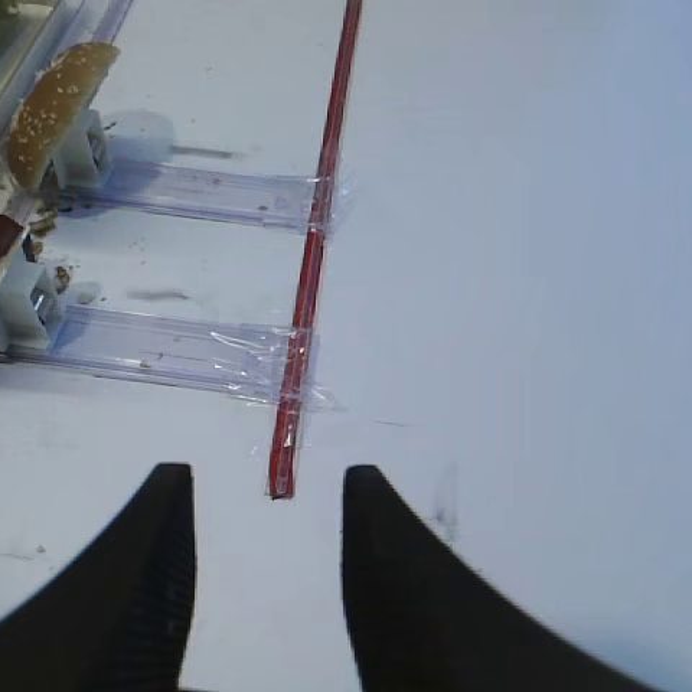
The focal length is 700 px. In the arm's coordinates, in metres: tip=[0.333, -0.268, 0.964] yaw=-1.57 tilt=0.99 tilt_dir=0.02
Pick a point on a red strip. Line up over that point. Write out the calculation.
Red strip: pixel (320, 215)
Going straight down, the gripper lands at: (276, 683)
Offset right in the image: about 0.026 m
Offset up in the image: about 0.236 m
Image right, in the arm's axes = (cos(yaw), sin(yaw)) = (cos(-1.57), sin(-1.57)) = (0.001, -1.000)
Image up, in the arm's axes = (-sin(yaw), cos(yaw)) = (1.000, 0.001)
Move = offset right * image right + offset up * image up = 0.026 * (0.001, -1.000) + 0.236 * (1.000, 0.001) = (0.236, -0.026) m
Target = tip + move = (0.333, -0.268) + (0.236, -0.026) = (0.569, -0.294) m
Length of the move = sqrt(0.236^2 + (-0.026)^2) = 0.237 m
Lined up to begin with (within 0.02 m)? 0.237 >= 0.02, so no
